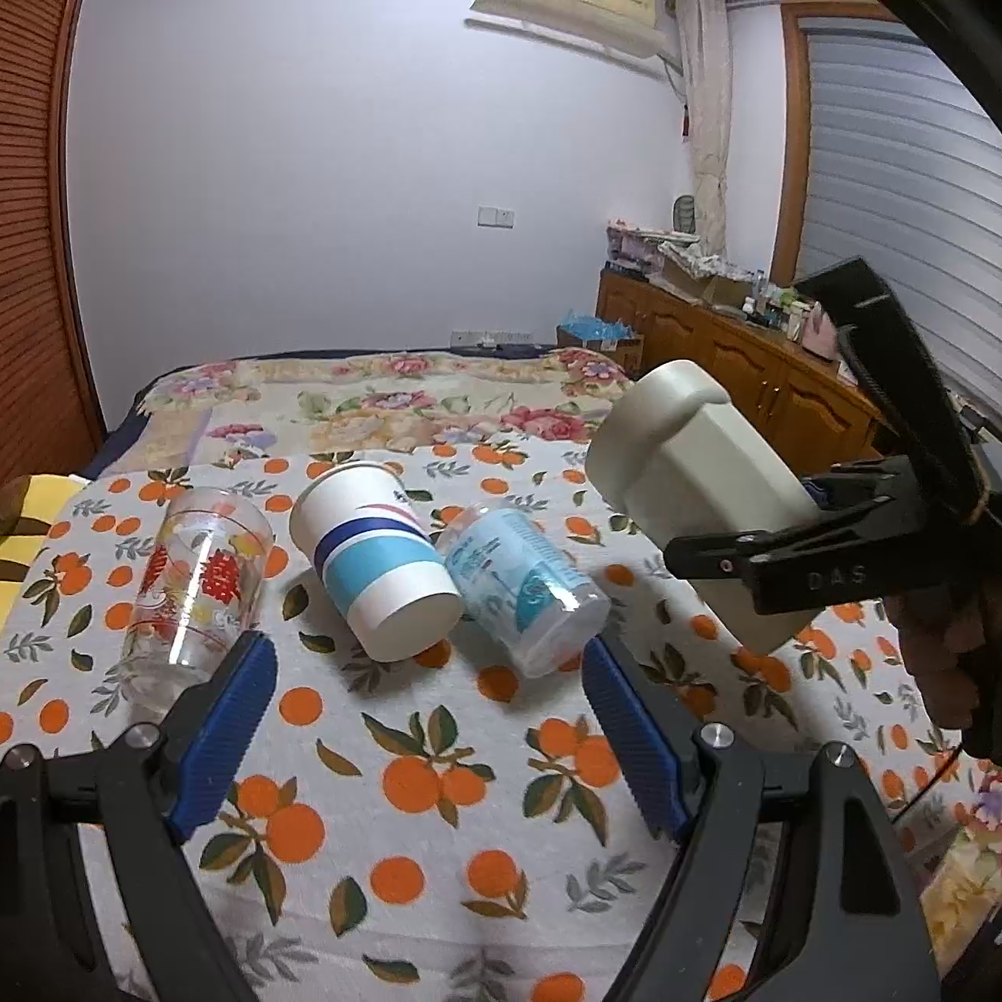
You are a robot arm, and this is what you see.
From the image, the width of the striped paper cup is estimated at 55 mm.
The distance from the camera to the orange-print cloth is 180 mm.
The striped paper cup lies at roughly 209 mm from the camera.
